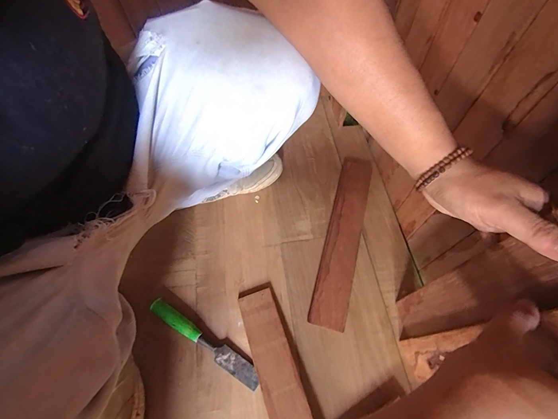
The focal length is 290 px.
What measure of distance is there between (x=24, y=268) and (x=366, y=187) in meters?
0.594

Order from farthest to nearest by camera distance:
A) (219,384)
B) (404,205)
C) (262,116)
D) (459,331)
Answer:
(404,205), (219,384), (459,331), (262,116)

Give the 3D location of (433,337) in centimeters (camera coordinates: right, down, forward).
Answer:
(21.4, 17.8, 39.7)

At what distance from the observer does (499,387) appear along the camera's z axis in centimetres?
19.0

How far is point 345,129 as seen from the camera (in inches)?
29.50

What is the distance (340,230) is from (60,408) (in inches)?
20.34

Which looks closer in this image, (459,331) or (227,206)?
(459,331)

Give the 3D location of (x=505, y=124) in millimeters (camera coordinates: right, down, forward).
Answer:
(262, -98, 332)

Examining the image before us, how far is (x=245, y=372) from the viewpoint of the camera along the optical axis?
0.483 meters

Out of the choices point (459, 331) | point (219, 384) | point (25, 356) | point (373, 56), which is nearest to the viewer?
point (25, 356)

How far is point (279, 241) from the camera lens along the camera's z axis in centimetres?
60.7

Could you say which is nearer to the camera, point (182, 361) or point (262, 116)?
point (262, 116)

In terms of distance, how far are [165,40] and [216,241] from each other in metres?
0.398

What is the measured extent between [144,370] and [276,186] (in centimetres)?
43.7

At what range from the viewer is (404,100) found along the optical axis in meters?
0.255

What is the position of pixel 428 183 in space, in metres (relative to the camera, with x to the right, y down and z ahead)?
(0.141, -0.025, 0.271)

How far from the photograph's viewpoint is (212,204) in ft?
2.138

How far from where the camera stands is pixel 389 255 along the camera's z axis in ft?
1.937

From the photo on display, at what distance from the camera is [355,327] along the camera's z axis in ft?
1.725

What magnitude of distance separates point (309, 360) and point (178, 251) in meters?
0.330

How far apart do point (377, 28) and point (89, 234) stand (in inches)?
12.38

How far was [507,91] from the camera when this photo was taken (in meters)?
0.329

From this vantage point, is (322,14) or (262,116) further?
(262,116)
